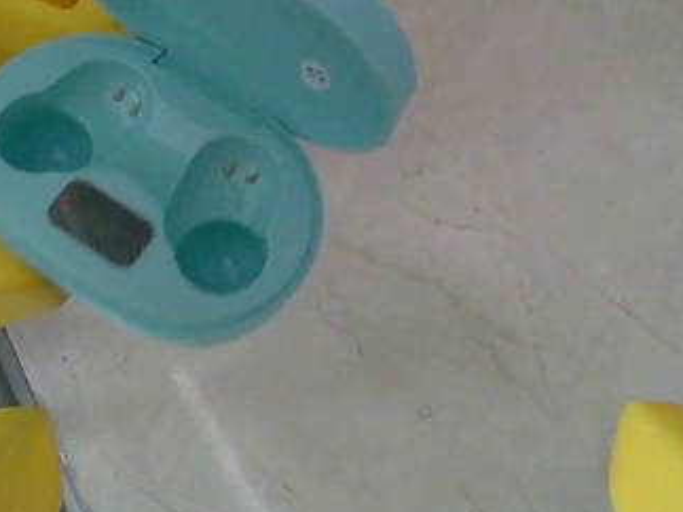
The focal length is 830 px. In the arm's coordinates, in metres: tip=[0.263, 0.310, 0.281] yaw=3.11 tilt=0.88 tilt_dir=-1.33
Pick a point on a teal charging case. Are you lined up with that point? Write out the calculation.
Teal charging case: pixel (134, 163)
Where the gripper would land, going straight down: (542, 462)
Gap right in the image ~ -0.034 m
Gap up in the image ~ 0.042 m
Image right, in the arm's axes = (cos(yaw), sin(yaw)) = (cos(3.11), sin(3.11)) = (-1.000, 0.032)
Image up, in the arm's axes = (-sin(yaw), cos(yaw)) = (-0.032, -1.000)
Move = gap right * image right + gap up * image up = -0.034 * (-1.000, 0.032) + 0.042 * (-0.032, -1.000) = (0.033, -0.043) m
Goal = tip + move = (0.263, 0.310) + (0.033, -0.043) = (0.296, 0.267) m
Distance to move = sqrt(0.033**2 + (-0.043)**2) = 0.054 m
Lined up (within 0.02 m)? 0.054 >= 0.02, so no
